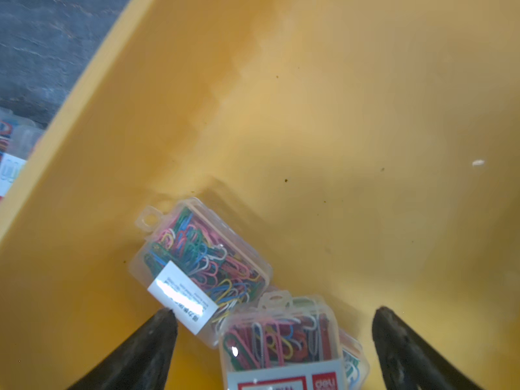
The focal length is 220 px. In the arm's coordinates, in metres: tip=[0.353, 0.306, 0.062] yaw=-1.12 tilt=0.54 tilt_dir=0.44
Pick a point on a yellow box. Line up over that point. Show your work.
Yellow box: pixel (52, 203)
Spot straight below the gripper: (274, 284)
Gap right in the image: about -0.088 m
Gap up in the image: about 0.045 m
Image right, in the arm's axes = (cos(yaw), sin(yaw)) = (cos(-1.12), sin(-1.12)) = (0.436, -0.900)
Image up, in the arm's axes = (-sin(yaw), cos(yaw)) = (0.900, 0.436)
Move = gap right * image right + gap up * image up = -0.088 * (0.436, -0.900) + 0.045 * (0.900, 0.436) = (0.002, 0.099) m
Target = tip + move = (0.353, 0.306) + (0.002, 0.099) = (0.355, 0.405) m
Distance to move = sqrt(0.002^2 + 0.099^2) = 0.099 m
Lined up before moving (within 0.02 m)? 0.099 >= 0.02, so no
